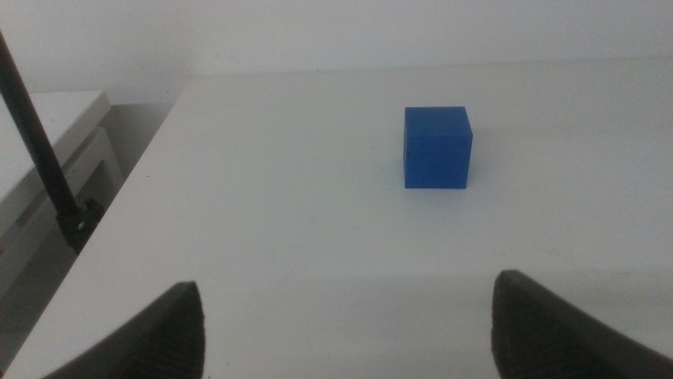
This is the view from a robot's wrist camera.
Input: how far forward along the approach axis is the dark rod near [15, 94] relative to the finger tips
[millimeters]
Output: Looks like 281 millimetres.
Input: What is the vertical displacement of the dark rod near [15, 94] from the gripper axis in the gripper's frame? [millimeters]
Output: Target offset 8 millimetres up.
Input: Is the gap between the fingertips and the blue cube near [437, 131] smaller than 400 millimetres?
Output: yep
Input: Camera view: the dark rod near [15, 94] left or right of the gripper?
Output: left
